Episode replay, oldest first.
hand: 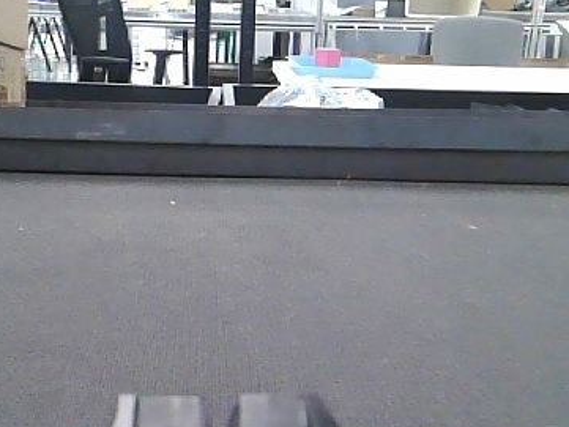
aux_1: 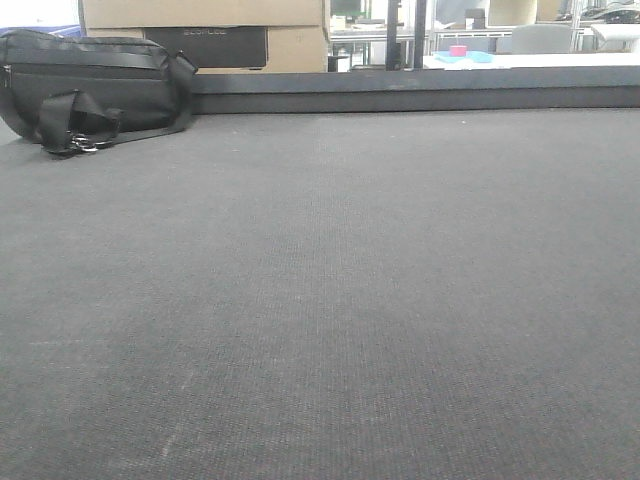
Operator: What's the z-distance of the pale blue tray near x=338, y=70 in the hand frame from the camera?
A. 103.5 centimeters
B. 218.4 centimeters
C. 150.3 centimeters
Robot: B
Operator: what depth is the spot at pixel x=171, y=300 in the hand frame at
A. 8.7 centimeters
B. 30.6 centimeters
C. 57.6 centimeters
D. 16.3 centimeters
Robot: C
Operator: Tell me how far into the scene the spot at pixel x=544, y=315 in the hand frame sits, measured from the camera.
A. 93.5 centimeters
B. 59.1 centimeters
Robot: B
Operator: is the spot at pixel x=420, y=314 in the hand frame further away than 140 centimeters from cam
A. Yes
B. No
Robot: B
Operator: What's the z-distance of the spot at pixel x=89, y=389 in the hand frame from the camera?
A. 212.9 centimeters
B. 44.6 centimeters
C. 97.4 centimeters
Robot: B
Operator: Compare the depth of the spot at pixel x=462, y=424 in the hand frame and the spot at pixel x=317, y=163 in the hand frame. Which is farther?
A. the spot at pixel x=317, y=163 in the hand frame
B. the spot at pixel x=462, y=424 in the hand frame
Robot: A
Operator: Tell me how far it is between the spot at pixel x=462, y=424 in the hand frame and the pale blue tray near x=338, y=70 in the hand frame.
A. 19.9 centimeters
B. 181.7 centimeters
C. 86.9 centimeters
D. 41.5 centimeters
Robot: B
